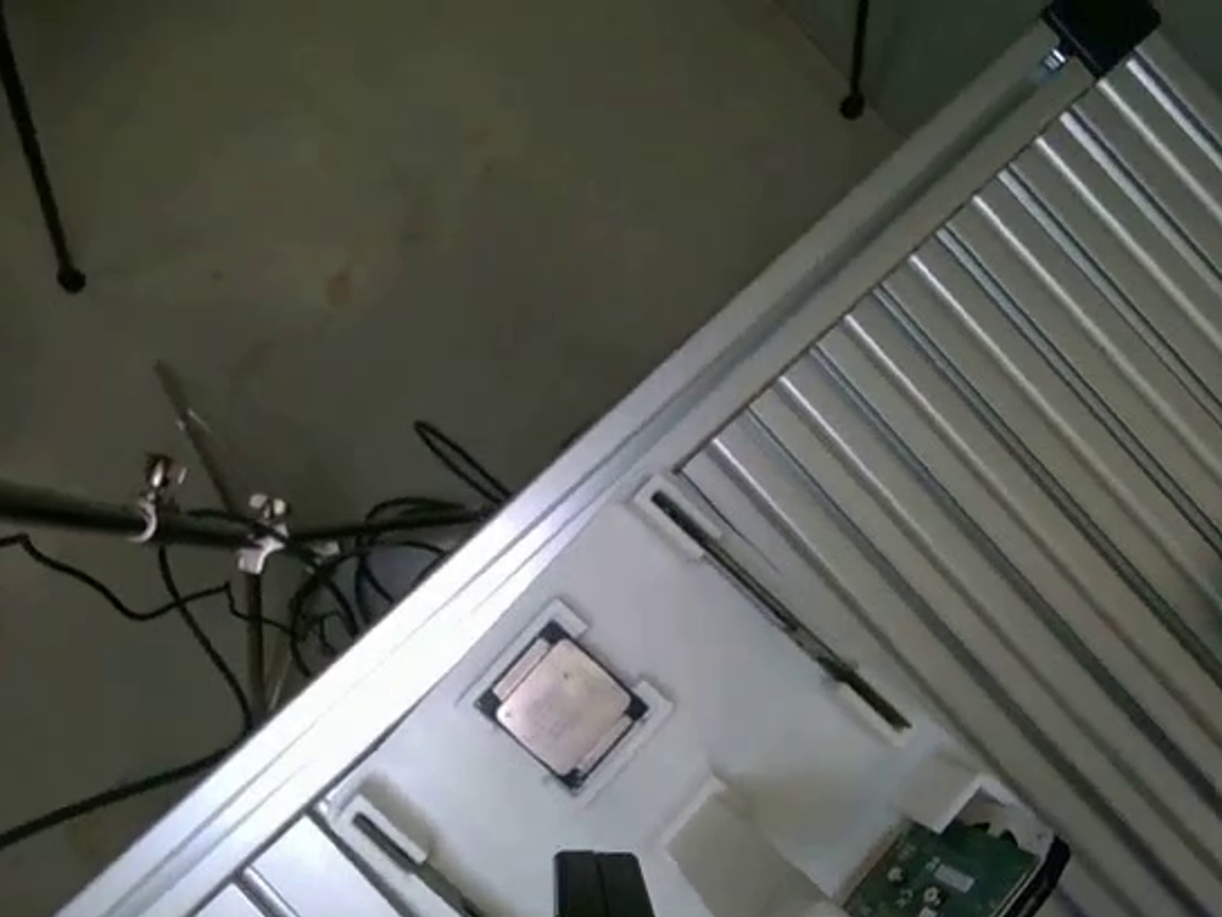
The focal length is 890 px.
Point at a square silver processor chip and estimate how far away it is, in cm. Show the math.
Location: (566, 707)
Endpoints: (514, 662), (610, 749)
Size in pixels = sqrt((610 - 514)^2 + (749 - 662)^2) = 130 px
Actual size: about 5.0 cm
Depth = focal length * actual size / size in pixels = 890 * 5.0 / 130 = 34.2 cm
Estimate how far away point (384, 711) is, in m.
0.355
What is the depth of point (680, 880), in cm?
35.0
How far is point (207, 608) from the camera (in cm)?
119.0
